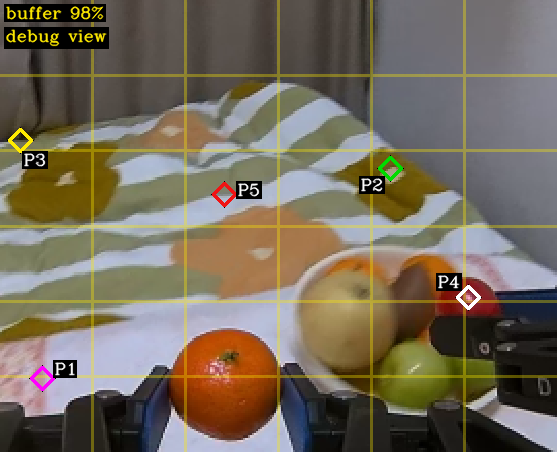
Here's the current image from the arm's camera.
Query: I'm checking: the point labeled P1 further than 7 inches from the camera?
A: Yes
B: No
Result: A
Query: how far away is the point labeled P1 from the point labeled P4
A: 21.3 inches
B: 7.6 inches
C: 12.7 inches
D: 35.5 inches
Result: C
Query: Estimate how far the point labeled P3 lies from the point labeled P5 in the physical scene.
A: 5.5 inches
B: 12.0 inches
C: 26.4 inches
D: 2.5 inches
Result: C
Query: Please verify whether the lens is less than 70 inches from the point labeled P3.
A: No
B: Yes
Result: B
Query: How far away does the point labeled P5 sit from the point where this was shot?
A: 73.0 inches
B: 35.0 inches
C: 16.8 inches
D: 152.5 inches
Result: B
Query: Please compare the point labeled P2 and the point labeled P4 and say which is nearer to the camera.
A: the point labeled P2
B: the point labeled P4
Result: B
